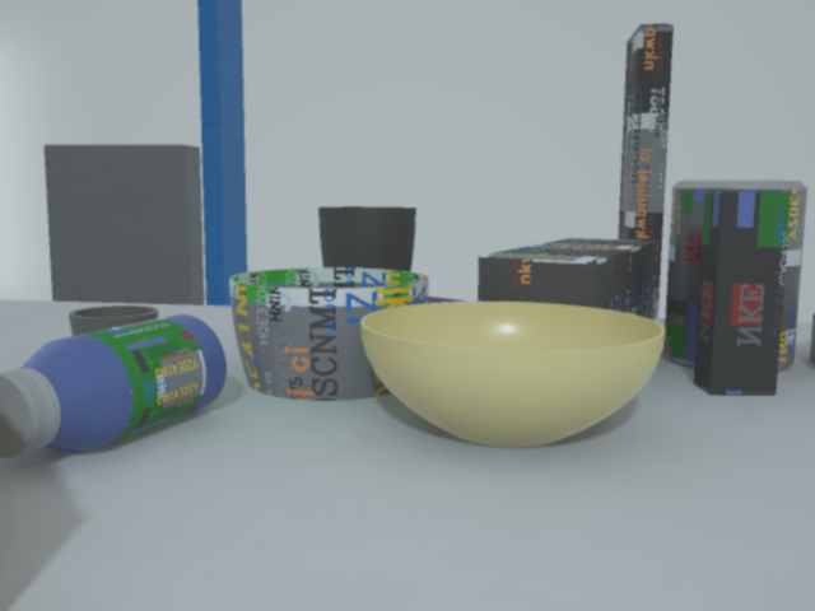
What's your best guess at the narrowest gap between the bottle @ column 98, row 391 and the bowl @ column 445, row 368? 6.6 cm.
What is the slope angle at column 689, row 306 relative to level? 90 degrees.
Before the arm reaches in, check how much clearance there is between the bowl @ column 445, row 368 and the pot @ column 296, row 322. 0.7 cm.
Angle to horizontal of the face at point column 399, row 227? 88 degrees.
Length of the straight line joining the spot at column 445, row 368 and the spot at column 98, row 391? 12.9 cm.
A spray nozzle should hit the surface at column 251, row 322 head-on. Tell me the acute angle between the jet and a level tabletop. 6 degrees.
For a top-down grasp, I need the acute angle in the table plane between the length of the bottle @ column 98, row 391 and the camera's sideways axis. 66 degrees.
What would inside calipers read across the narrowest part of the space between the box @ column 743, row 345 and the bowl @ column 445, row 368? 6.3 cm.
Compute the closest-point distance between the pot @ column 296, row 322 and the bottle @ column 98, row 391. 3.1 cm.
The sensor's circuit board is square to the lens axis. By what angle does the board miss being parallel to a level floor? 82 degrees.
